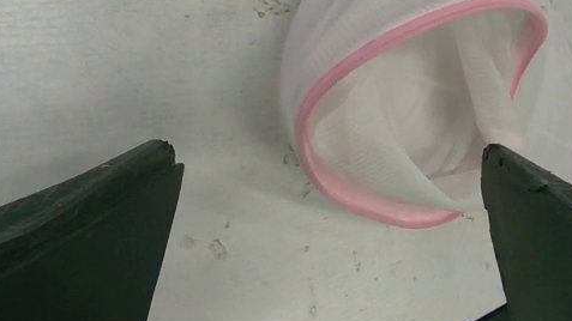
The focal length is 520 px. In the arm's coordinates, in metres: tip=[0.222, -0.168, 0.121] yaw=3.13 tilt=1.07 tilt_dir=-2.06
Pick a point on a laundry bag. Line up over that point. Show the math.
Laundry bag: pixel (447, 44)
Spot straight below the gripper: (176, 130)
Error right in the image ≈ 0.160 m
Error up in the image ≈ 0.049 m
Image right, in the arm's axes = (cos(yaw), sin(yaw)) = (cos(3.13), sin(3.13)) = (-1.000, 0.012)
Image up, in the arm's axes = (-sin(yaw), cos(yaw)) = (-0.012, -1.000)
Move = error right × image right + error up × image up = 0.160 × (-1.000, 0.012) + 0.049 × (-0.012, -1.000) = (-0.161, -0.047) m
Goal = tip + move = (0.222, -0.168) + (-0.161, -0.047) = (0.061, -0.215) m
Length of the move = √((-0.161)² + (-0.047)²) = 0.168 m
Lined up already (within 0.02 m)? 0.168 ≥ 0.02, so no
